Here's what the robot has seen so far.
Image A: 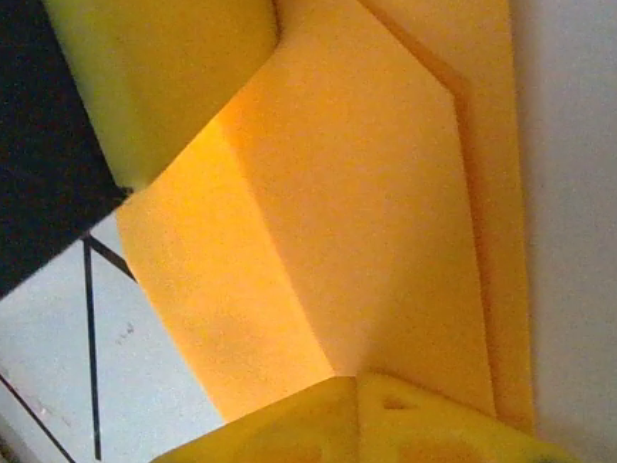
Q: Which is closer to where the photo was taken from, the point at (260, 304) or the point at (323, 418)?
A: the point at (323, 418)
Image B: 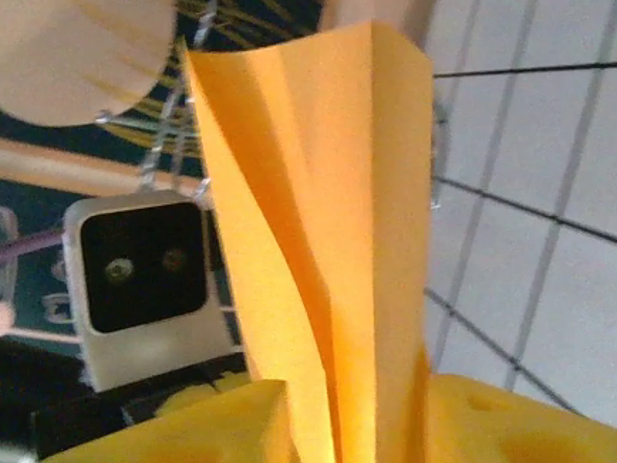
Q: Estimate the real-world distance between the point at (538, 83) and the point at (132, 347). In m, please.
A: around 0.337 metres
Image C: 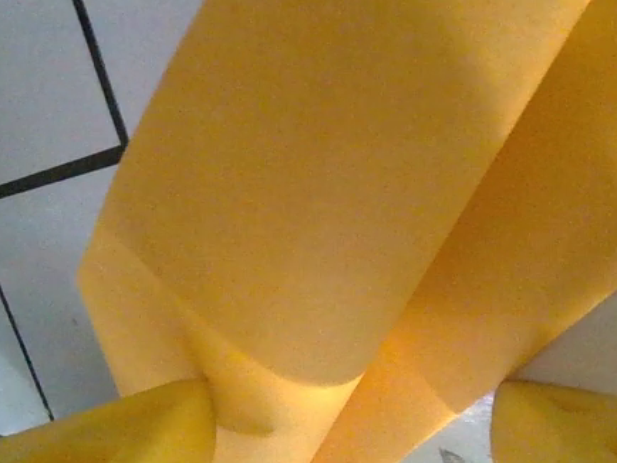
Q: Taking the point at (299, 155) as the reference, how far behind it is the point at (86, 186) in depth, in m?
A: around 0.067 metres
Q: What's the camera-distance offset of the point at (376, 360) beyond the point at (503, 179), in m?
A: around 0.023 metres
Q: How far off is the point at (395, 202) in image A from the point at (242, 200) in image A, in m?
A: around 0.033 metres
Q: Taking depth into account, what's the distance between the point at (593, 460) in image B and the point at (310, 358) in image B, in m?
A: around 0.058 metres
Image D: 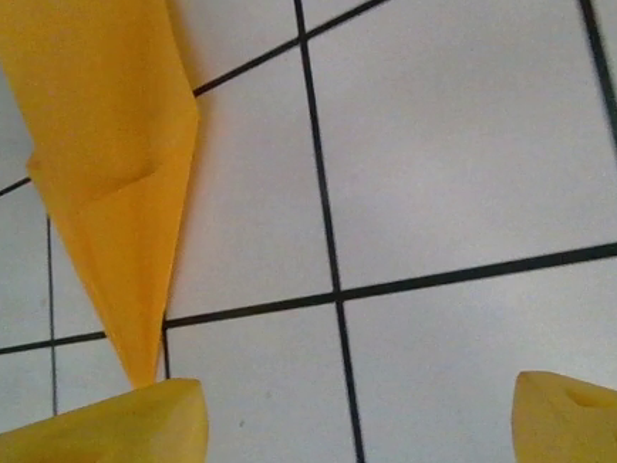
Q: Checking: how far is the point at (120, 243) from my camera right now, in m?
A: around 0.255 metres
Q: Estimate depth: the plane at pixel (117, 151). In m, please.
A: around 0.267 metres
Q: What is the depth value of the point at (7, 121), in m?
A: around 0.375 metres
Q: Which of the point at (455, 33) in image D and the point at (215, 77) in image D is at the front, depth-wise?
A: the point at (455, 33) in image D
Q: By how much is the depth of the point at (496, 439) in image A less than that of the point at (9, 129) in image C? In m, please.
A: 0.092 metres
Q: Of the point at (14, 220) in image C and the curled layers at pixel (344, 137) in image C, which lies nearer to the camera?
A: the curled layers at pixel (344, 137) in image C
